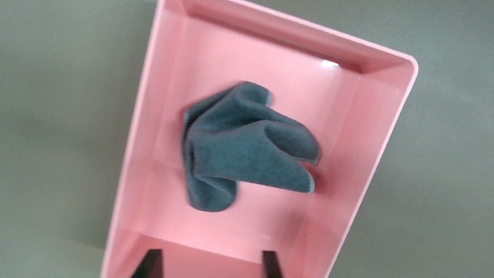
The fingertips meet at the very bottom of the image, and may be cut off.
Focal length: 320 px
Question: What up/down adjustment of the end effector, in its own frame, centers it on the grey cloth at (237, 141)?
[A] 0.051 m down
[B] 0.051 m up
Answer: [B] 0.051 m up

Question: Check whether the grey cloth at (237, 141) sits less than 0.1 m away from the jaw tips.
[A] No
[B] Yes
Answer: [A] No

